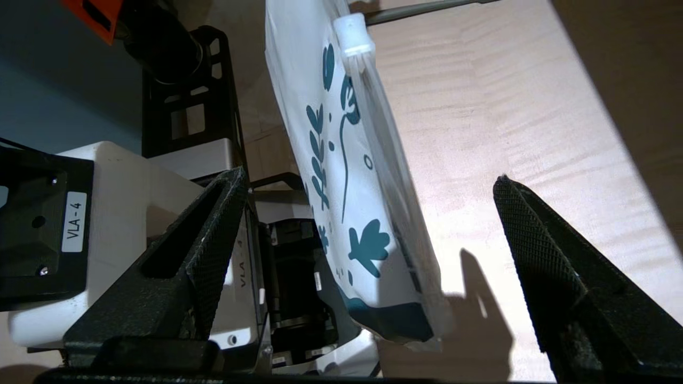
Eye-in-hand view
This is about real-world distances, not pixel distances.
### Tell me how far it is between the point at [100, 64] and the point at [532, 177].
Somewhere around 1131 mm.

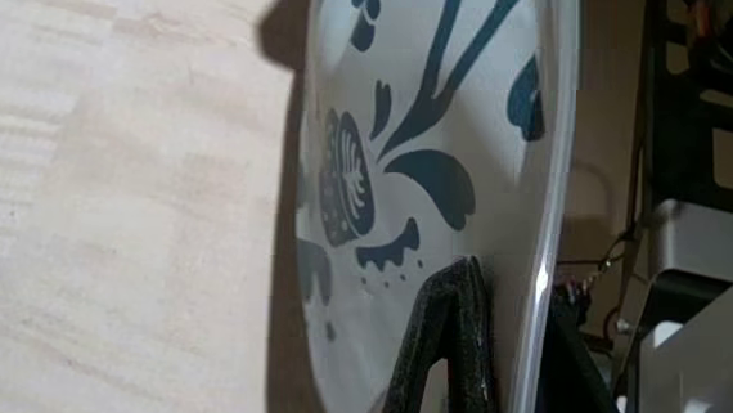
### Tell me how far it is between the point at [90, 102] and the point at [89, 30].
Somewhere around 33 mm.

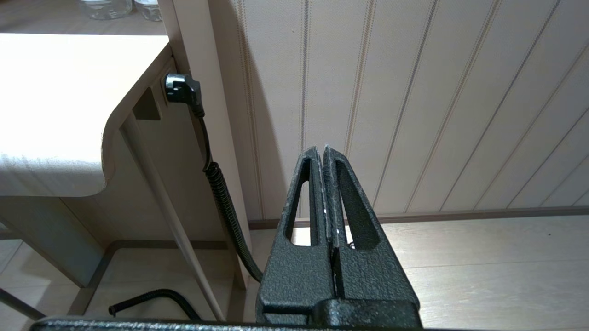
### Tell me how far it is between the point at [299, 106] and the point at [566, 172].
Somewhere around 841 mm.

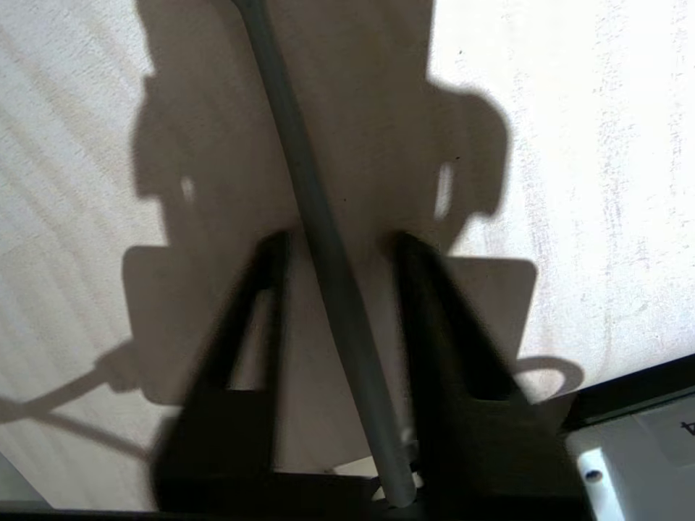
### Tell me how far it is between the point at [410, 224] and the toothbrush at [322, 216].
Somewhere around 23 mm.

